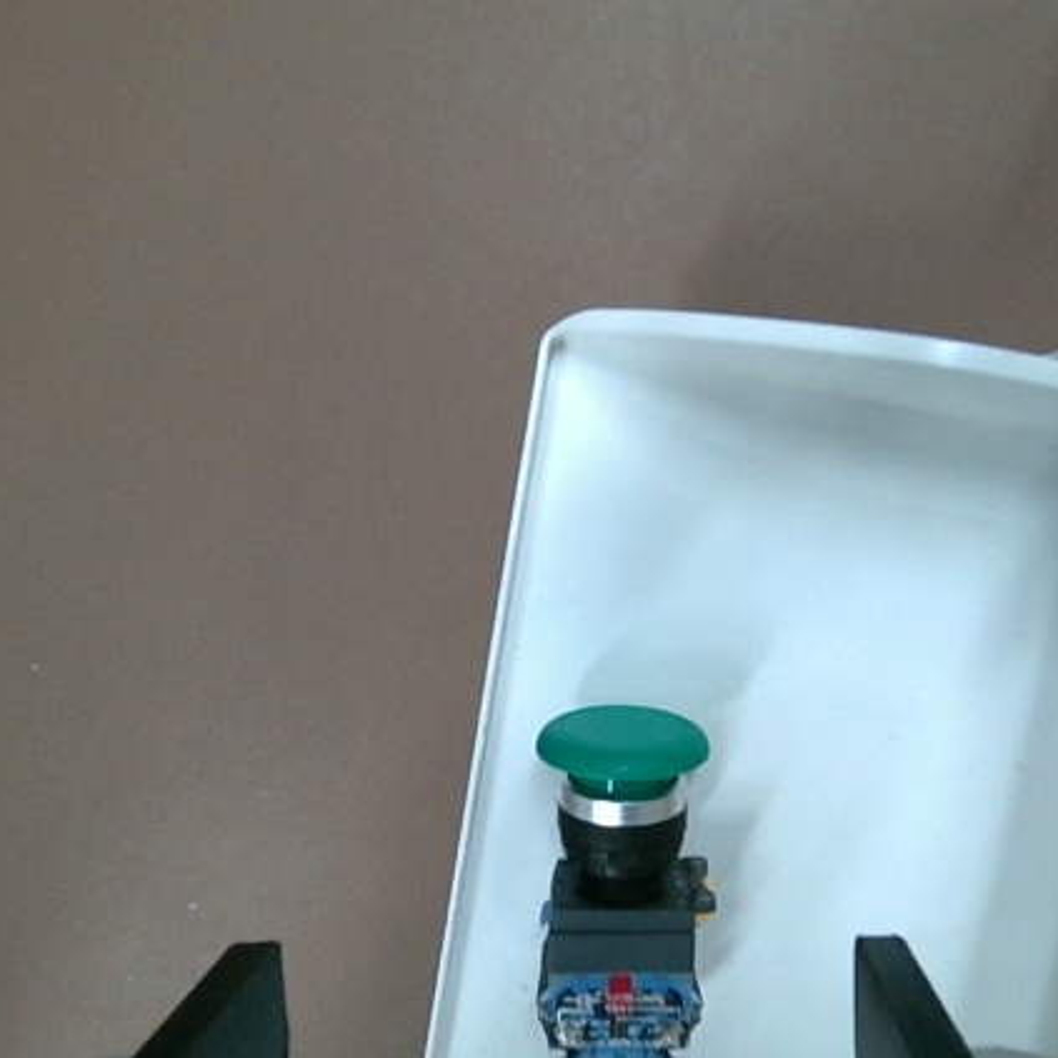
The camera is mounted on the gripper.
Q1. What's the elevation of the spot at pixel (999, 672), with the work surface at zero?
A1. 74 mm

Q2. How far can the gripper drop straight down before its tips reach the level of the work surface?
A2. 165 mm

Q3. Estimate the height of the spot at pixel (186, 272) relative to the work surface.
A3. 0 mm

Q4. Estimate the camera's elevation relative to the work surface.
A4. 318 mm

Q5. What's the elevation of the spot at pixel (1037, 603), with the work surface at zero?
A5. 76 mm

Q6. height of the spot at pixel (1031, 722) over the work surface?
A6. 78 mm

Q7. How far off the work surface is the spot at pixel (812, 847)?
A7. 71 mm

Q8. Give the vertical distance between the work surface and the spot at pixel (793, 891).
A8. 71 mm

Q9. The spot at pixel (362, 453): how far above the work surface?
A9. 0 mm

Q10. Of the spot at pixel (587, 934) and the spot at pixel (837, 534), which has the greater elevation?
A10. the spot at pixel (587, 934)

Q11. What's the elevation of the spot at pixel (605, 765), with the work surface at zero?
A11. 114 mm

